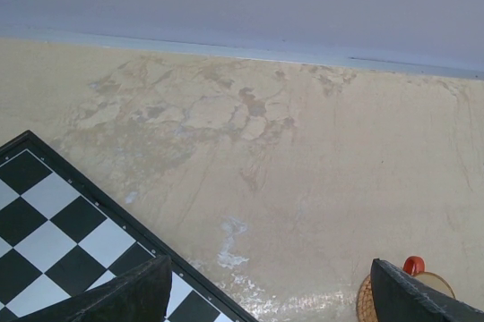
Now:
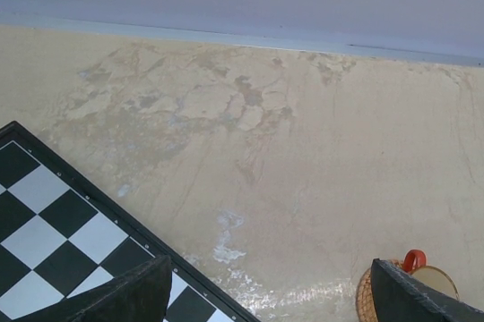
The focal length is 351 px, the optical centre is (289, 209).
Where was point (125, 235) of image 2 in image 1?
[133, 240]
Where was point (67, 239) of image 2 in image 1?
[77, 244]
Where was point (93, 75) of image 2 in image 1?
[103, 86]
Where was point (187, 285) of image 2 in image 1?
[192, 289]
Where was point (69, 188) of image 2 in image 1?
[79, 194]
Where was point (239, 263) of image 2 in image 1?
[243, 268]
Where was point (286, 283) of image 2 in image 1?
[288, 289]
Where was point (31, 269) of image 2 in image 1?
[42, 273]
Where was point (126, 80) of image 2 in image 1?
[135, 92]
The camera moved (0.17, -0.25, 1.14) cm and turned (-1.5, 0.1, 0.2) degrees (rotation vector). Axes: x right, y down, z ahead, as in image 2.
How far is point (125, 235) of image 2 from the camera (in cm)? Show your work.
Match in image 1: (133, 240)
Lens distortion: small
Without the rotation = (133, 240) rotated by (1.5, -0.1, -0.2) degrees = (133, 231)
Parallax in x = 133 - 125 = 8 px, too small to triangulate
Estimated depth ≈ 32.4 cm
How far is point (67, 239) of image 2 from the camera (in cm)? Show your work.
Match in image 1: (77, 244)
Lens distortion: small
Without the rotation = (77, 244) rotated by (1.5, -0.1, -0.2) degrees = (77, 236)
Parallax in x = 77 - 67 = 10 px
Pixels from centre = 77 - 289 = -212 px
Depth = (focal length × move right - pixels from centre × move ahead) / parallax = (351 × 0.17 - (-212) × 1.14) / 10 = (59.67 - (-241.68)) / 10 = 301.35 / 10 = 30.1 cm
